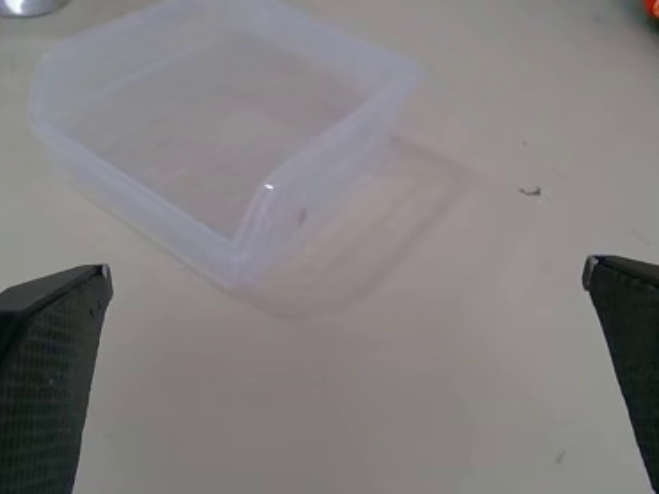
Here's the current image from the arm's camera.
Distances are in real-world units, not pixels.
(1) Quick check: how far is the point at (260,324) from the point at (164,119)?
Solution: roughly 10.6 cm
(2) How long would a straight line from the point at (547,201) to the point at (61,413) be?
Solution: Somewhere around 24.4 cm.
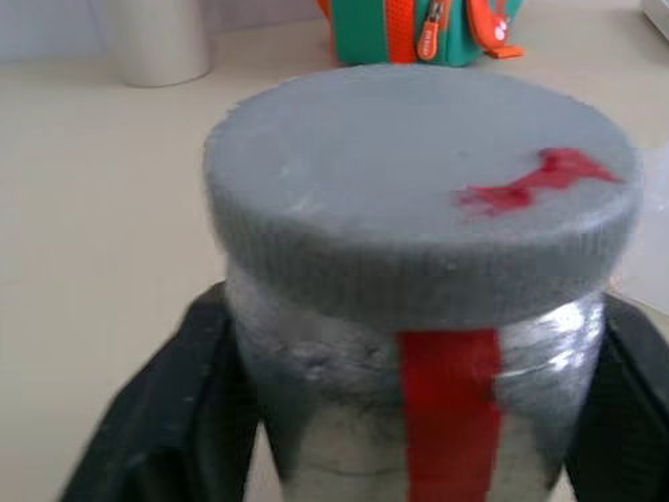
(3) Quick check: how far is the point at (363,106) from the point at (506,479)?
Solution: roughly 5.1 cm
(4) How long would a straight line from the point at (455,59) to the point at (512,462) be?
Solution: Somewhere around 38.1 cm.
